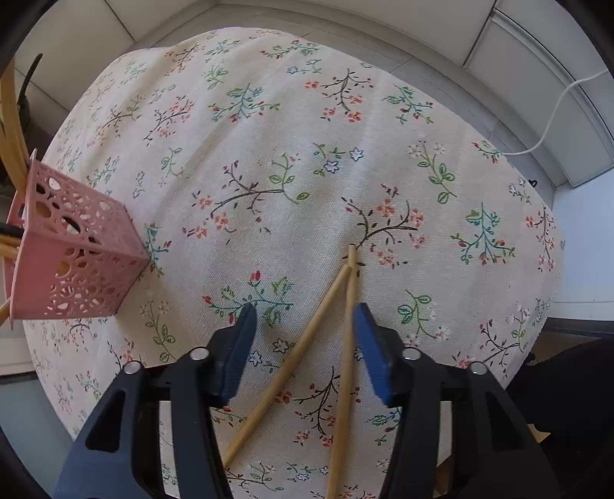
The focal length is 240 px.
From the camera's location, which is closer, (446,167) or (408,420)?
(408,420)

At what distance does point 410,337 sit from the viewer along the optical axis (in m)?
0.123

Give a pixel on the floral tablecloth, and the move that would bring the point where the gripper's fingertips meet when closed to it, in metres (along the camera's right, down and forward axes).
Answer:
(307, 153), offset (0.000, -0.096, 0.011)

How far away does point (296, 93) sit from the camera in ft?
0.490

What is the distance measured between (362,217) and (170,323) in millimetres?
139

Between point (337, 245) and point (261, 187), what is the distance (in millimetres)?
58

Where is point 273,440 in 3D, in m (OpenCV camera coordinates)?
(-0.023, 0.125, 0.119)

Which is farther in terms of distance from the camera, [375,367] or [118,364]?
[118,364]

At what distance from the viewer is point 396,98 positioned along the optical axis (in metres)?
0.143

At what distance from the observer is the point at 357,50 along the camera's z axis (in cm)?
46.9

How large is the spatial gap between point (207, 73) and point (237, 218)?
0.161m

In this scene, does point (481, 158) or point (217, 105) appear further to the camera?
point (217, 105)

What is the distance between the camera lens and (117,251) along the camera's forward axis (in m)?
0.108

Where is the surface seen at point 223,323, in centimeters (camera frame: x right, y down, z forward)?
(-5.0, 4.3, 13.2)

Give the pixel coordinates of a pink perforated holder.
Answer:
(73,268)

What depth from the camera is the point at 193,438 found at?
0.139ft

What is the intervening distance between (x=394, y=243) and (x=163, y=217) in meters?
0.154

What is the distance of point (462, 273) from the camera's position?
0.125 m

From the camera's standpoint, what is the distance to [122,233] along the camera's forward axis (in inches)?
4.98
